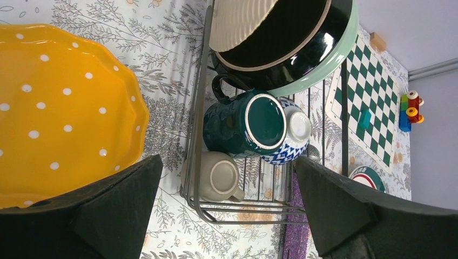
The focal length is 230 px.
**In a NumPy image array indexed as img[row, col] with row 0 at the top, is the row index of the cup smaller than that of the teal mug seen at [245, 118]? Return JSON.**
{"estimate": "no"}

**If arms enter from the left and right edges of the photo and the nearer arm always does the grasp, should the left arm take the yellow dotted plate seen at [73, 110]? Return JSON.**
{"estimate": "yes"}

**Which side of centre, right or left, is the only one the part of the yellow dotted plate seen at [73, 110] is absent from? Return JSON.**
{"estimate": "right"}

